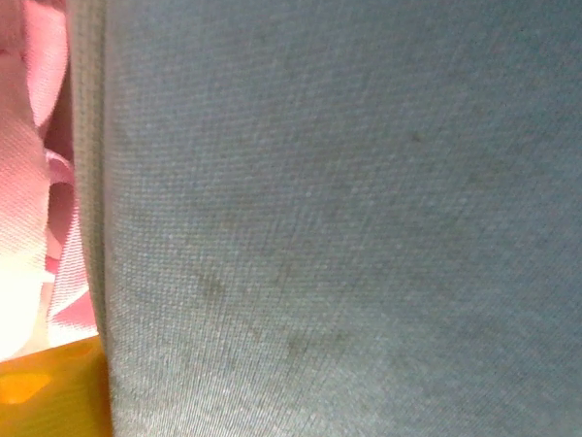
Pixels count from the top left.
<question>distance from camera to the pouch seen at (341, 217)? Round it. Say it as you would aloud.</question>
<answer>six centimetres</answer>
<question>Would you say pixel (56, 131) is behind pixel (565, 187), depth-wise, from the camera's view?</question>
<answer>yes</answer>
<question>depth from camera for pixel (561, 386)
Round it. Say it as you would aloud.</question>
<answer>six centimetres</answer>
<question>Is pixel (377, 95) more than 4 centimetres from where the picture was taken?</question>
<answer>yes</answer>
<question>Looking at this photo, what's the depth of pixel (519, 351)? Round it. Say it as you would aloud.</question>
<answer>six centimetres</answer>
